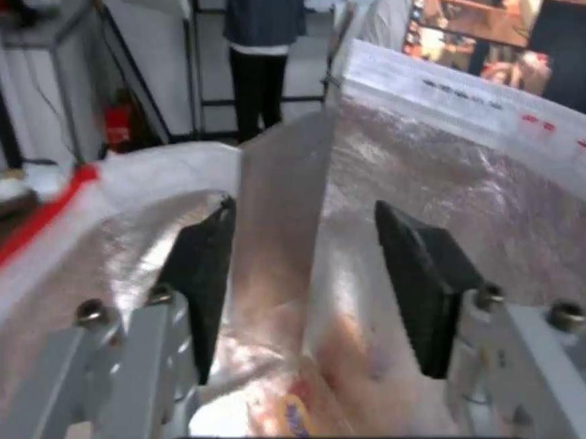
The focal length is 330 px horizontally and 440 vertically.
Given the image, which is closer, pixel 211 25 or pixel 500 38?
pixel 500 38

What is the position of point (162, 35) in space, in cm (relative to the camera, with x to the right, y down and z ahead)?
(-97.8, -103.3, 244.0)

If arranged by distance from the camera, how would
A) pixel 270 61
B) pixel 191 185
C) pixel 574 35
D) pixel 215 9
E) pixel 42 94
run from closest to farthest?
pixel 191 185
pixel 574 35
pixel 42 94
pixel 270 61
pixel 215 9

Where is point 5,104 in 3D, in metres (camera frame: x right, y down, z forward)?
(-0.959, -0.287, 1.069)

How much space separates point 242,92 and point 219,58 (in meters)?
0.797

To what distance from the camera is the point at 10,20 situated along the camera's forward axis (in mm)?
1459

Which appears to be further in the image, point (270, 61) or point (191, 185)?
point (270, 61)

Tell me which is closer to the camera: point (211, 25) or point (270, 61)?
point (270, 61)

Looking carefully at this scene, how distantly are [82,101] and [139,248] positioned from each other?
2.015m

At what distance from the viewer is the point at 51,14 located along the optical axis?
1650 millimetres

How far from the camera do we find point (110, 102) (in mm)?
2503

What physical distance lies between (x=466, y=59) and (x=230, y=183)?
1013 millimetres

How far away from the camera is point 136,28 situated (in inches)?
93.69

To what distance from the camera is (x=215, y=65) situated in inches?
100.71

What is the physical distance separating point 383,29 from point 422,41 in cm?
64.8

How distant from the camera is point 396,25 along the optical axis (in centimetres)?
162.9

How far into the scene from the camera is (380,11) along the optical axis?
1628 mm

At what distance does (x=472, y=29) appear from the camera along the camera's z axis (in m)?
1.001

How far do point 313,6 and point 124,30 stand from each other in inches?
55.63

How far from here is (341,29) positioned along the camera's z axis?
1872mm

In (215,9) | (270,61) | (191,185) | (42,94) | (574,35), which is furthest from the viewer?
(215,9)

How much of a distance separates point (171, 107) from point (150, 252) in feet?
8.873

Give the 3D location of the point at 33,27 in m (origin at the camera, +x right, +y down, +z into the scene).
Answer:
(-1.185, -0.658, 1.470)
